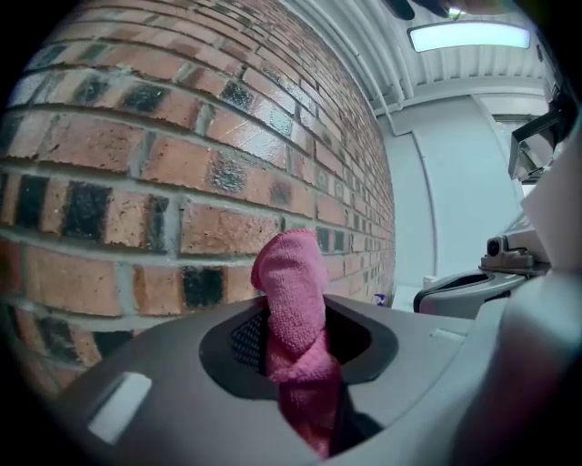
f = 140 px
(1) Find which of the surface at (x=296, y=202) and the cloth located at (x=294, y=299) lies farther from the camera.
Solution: surface at (x=296, y=202)
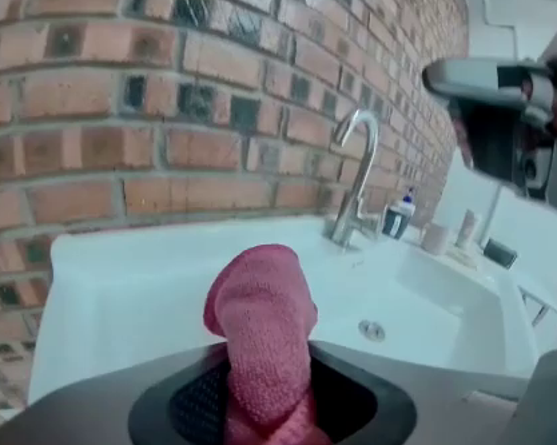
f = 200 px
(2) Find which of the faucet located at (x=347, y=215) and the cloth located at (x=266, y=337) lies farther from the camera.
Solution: faucet
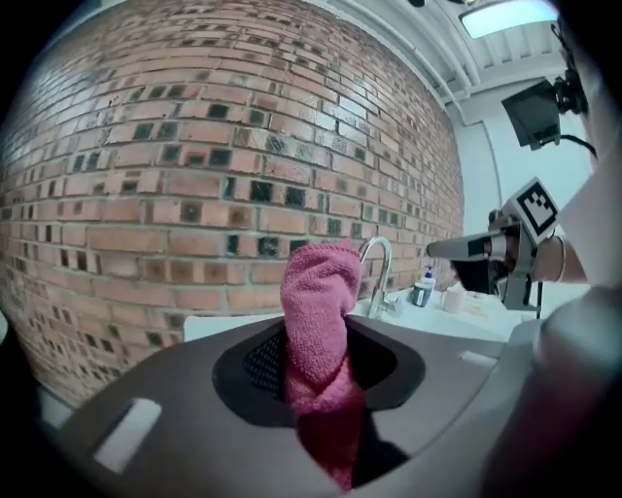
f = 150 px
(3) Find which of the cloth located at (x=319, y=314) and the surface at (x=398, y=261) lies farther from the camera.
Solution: surface at (x=398, y=261)
